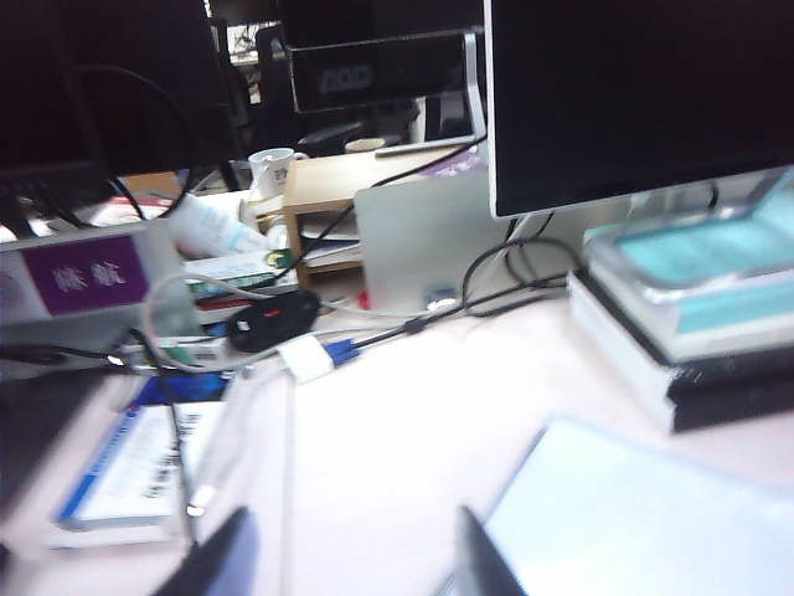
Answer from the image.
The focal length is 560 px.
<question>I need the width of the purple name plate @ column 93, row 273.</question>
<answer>Side to side, the width of the purple name plate @ column 93, row 273 is about 105mm.</answer>
